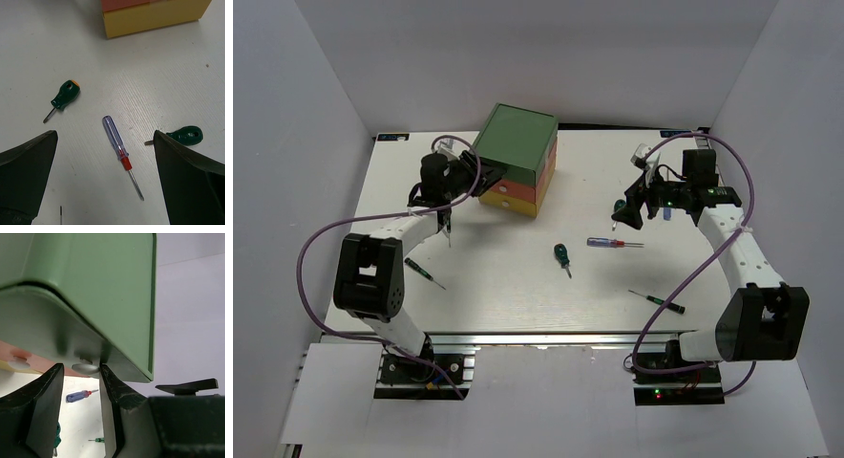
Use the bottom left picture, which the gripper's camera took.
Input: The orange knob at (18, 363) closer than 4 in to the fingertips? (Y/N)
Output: Y.
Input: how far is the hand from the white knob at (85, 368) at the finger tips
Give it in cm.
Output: 1.2 cm.
